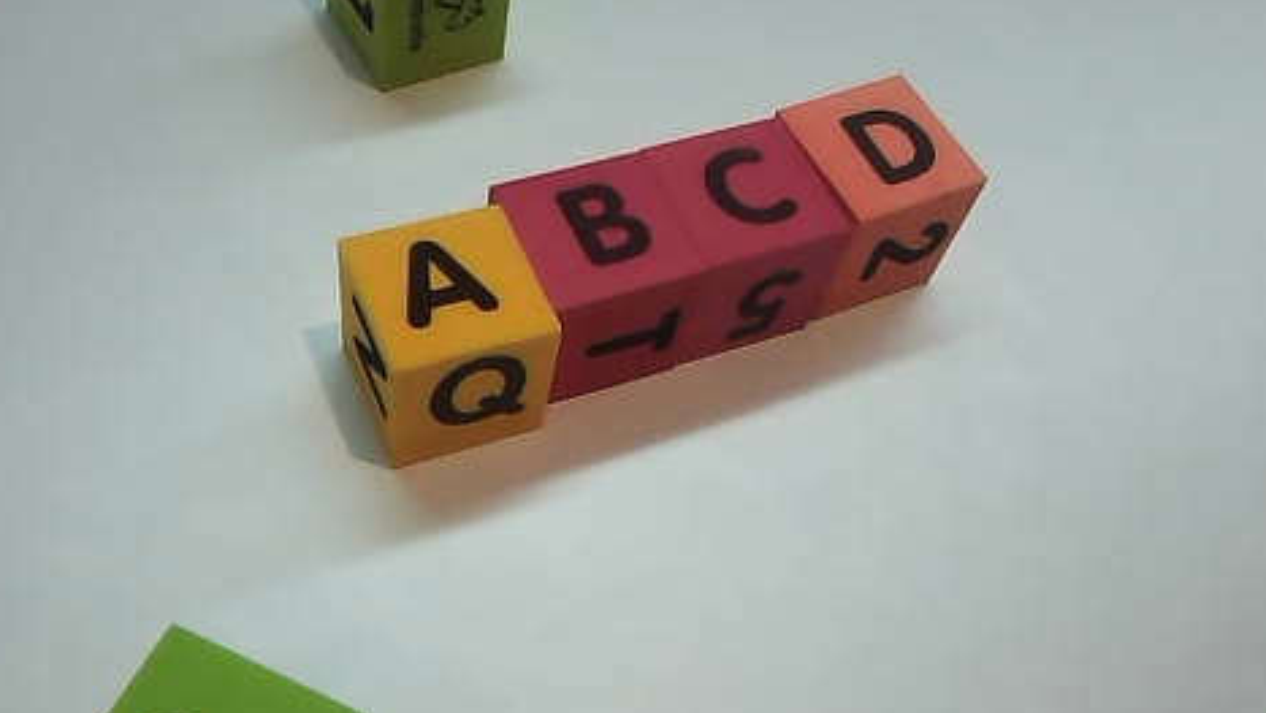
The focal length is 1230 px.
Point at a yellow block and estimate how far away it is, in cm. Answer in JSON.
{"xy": [451, 321], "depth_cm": 34.1}
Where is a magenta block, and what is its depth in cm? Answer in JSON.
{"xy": [757, 210], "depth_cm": 37.6}
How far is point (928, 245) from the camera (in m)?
0.41
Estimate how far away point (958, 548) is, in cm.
38.2
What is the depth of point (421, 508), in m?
0.37
